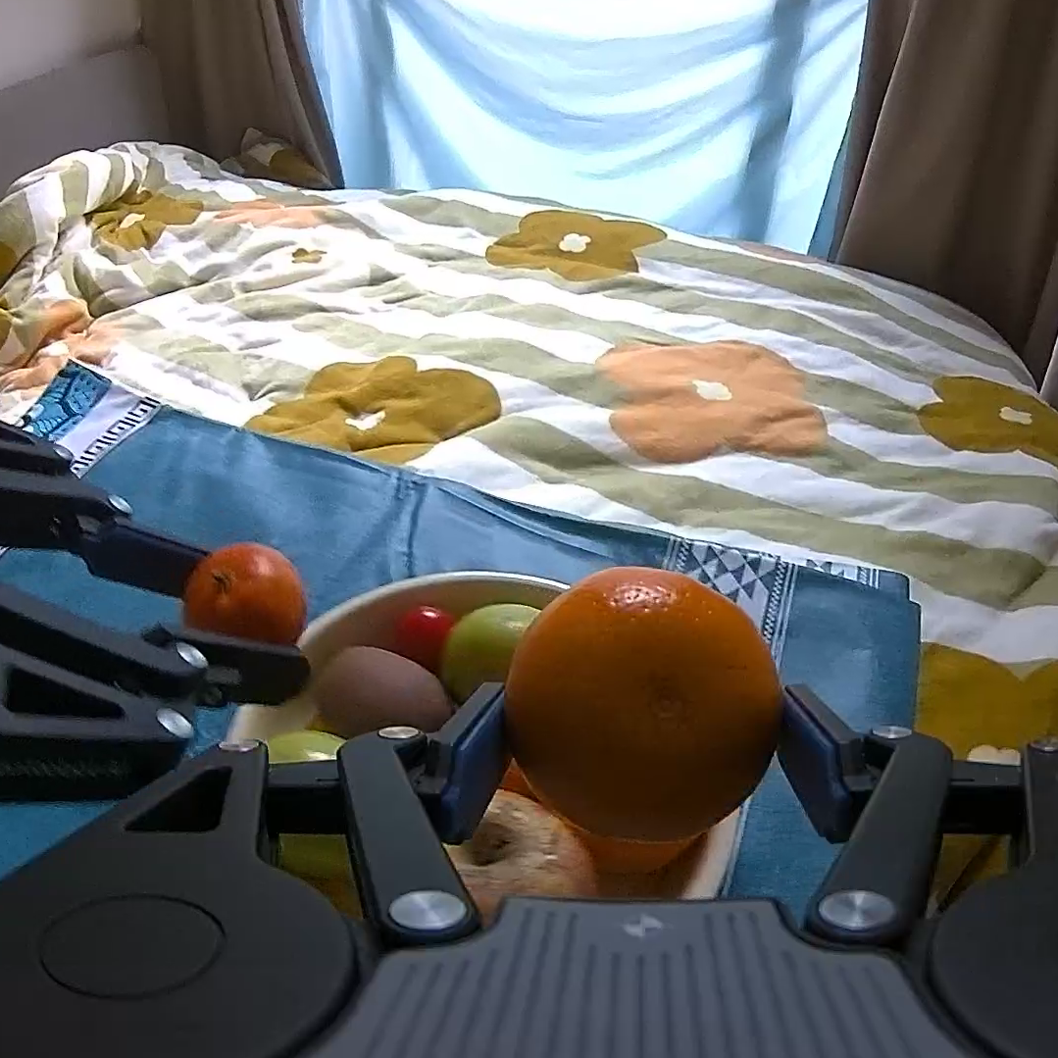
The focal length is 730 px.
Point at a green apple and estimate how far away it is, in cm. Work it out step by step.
Location: (479, 650)
Endpoints: (455, 700), (503, 604)
Size in pixels = √((503 - 455)² + (700 - 604)²) = 107 px
Actual size ≈ 4.4 cm
Distance from the camera = focal length · actual size / size in pixels = 730 · 4.4 / 107 = 30.0 cm
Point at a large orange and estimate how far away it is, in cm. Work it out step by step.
Location: (642, 690)
Endpoints: (507, 677), (777, 732)
Size in pixels = √((777 - 507)² + (732 - 677)²) = 276 px
Actual size ≈ 4.8 cm
Distance from the camera = focal length · actual size / size in pixels = 730 · 4.8 / 276 = 12.7 cm
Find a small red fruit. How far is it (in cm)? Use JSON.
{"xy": [245, 588], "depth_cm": 17.5}
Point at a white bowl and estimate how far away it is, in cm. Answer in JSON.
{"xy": [371, 615], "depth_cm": 31.1}
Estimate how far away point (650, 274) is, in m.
1.095
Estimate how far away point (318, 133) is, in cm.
149.0
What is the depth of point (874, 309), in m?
1.090
